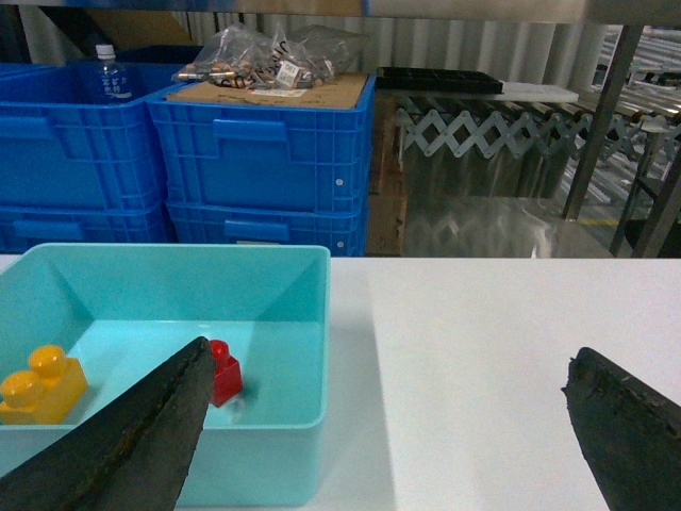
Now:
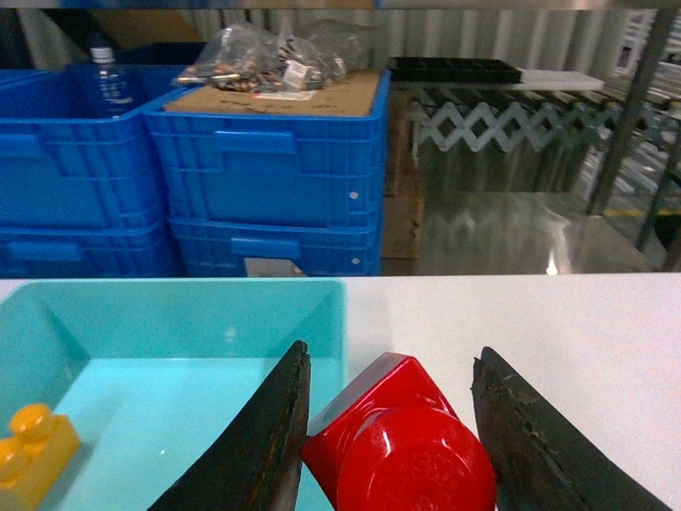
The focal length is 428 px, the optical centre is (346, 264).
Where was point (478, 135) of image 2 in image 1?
[460, 142]
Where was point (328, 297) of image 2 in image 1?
[313, 263]
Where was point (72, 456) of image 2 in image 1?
[81, 395]
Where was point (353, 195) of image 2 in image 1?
[339, 182]
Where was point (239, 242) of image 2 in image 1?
[232, 224]
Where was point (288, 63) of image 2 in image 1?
[281, 63]
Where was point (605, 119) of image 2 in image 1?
[580, 130]
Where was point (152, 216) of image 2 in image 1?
[151, 199]
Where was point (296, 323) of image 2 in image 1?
[284, 287]
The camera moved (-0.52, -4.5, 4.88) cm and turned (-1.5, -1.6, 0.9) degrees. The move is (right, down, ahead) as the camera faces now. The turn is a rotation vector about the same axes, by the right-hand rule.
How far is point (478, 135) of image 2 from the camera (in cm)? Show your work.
Same point in image 1: (460, 142)
Lens distortion: small
Corrected for the turn = (460, 142) rotated by (1.5, 1.6, -0.9) degrees = (472, 127)
Parallax in y = 127 - 135 = -8 px, too small to triangulate
Depth by eye ~ 145.8 cm
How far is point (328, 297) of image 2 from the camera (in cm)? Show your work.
Same point in image 1: (313, 263)
Lens distortion: small
Corrected for the turn = (313, 263) rotated by (1.5, 1.6, -0.9) degrees = (325, 252)
Parallax in y = 252 - 297 = -45 px
Pixels from centre = 252 - 264 = -12 px
Depth = (focal length * move down - pixels from centre * move ahead) / parallax = (428 * (-4.5) - (-12) * 4.88) / (-45) = (-1926 - (-58.56)) / (-45) = -1867.44 / (-45) = 41.5 cm
